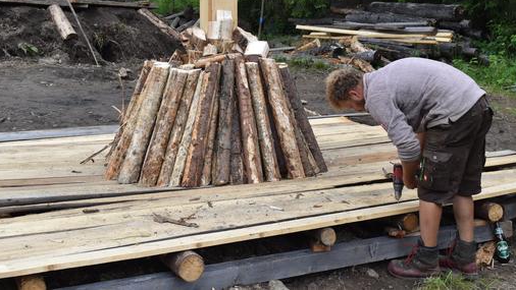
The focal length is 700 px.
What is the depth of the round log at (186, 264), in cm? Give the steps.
Edge pixels: (162, 260), (204, 260)
Actual span ≈ 20.2 cm
Span in the image = 204 - 162 = 42 px
Distance = focal length * actual span / span in the image = 700 * 20.2 / 42 = 336.7 cm
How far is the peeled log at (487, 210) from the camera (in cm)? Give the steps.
Edge pixels: (475, 212), (504, 212)
Actual span ≈ 19.8 cm
Span in the image = 504 - 475 = 29 px
Distance = focal length * actual span / span in the image = 700 * 19.8 / 29 = 477.9 cm
